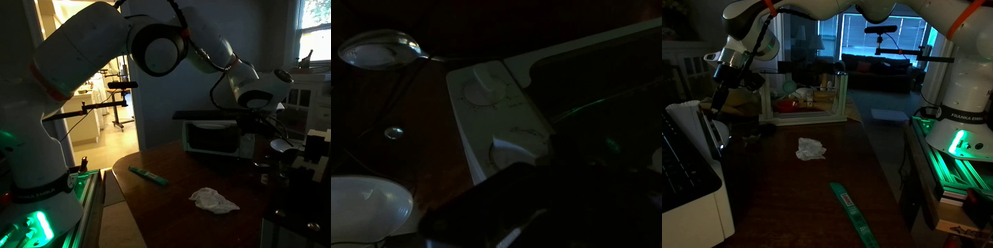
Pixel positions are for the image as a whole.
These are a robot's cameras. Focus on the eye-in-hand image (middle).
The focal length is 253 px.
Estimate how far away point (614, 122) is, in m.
0.224
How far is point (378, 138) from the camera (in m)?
0.307
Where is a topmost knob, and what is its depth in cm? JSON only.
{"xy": [487, 88], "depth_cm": 22.4}
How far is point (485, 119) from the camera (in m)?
0.211
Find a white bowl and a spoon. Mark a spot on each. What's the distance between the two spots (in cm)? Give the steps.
White bowl: at (353, 206), depth ≈ 37.1 cm
Spoon: at (380, 51), depth ≈ 21.2 cm
Gap across the image ≈ 21.9 cm
Depth gap = 37.1 - 21.2 = 15.9 cm
Total distance = √(gap across the image² + depth gap²) = √(21.9² + 15.9²) = 27.1 cm
